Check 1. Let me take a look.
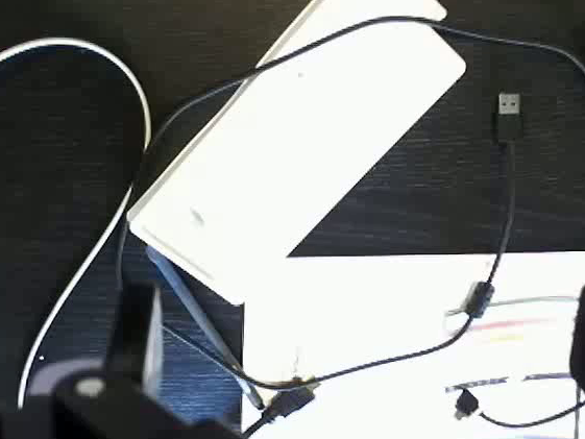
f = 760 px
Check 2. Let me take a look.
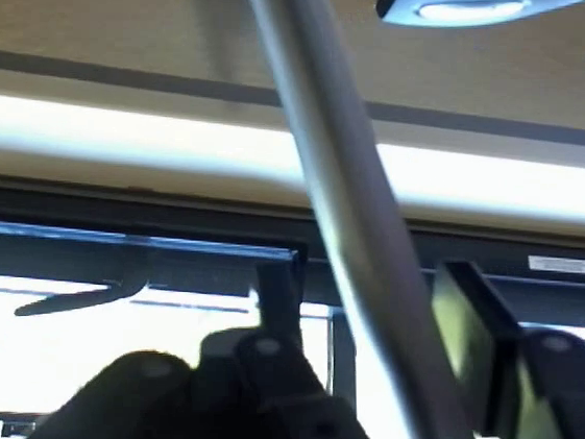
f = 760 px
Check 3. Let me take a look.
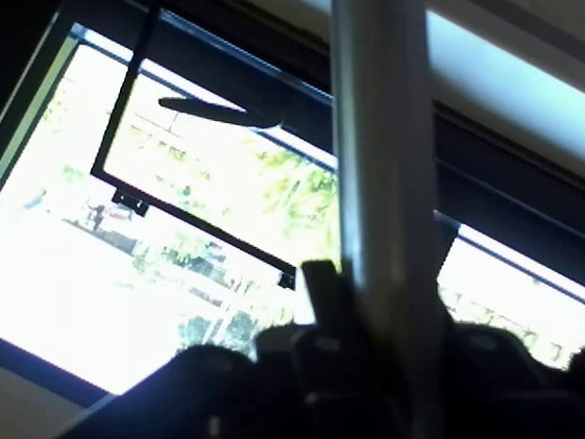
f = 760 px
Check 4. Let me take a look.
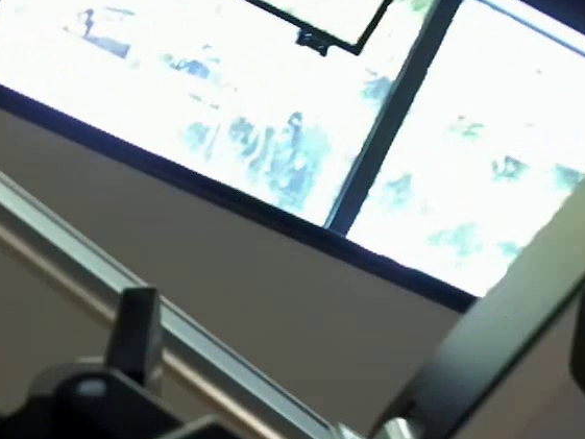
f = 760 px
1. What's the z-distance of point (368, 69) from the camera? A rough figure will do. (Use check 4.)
Roughly 709 mm.
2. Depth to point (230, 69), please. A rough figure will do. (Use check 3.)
Roughly 610 mm.
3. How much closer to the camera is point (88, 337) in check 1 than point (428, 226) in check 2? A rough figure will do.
124 mm.
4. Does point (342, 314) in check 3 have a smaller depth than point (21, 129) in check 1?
Yes.
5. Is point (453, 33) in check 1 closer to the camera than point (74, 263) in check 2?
Yes.
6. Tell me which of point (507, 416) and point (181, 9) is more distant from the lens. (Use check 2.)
Point (181, 9).
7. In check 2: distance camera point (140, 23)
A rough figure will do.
Roughly 509 mm.
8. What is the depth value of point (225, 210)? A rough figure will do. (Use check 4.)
Roughly 585 mm.
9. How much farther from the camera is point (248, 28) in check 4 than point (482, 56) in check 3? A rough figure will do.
137 mm.
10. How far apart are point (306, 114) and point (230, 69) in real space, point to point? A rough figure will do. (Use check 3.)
Roughly 70 mm.
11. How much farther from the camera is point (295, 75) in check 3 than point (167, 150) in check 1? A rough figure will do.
144 mm.
